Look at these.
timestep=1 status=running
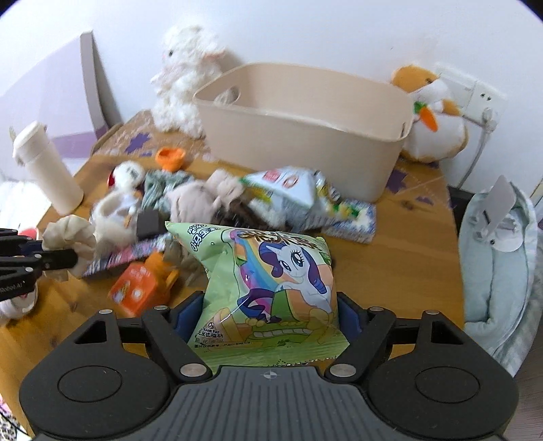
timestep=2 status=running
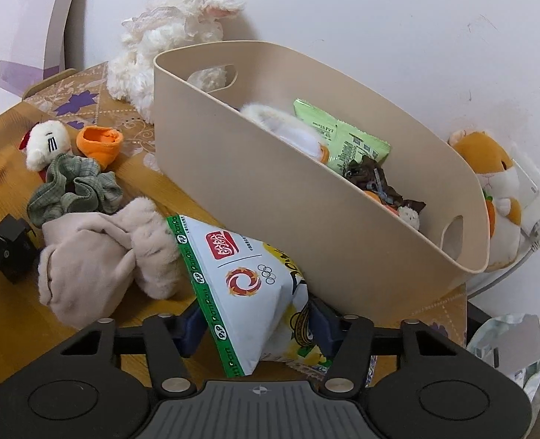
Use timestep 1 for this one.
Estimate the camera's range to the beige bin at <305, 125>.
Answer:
0.25 meters
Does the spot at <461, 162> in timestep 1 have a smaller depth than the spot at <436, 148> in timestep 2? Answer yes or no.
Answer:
no
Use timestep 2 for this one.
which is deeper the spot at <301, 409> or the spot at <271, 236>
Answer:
the spot at <271, 236>
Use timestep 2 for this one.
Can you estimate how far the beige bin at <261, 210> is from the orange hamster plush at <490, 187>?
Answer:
0.25 meters
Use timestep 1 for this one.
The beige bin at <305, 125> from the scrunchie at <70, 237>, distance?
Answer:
0.27 meters
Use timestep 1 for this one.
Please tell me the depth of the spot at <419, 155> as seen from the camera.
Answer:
0.36 meters
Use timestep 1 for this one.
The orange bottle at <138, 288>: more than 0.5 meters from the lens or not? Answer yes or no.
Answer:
no
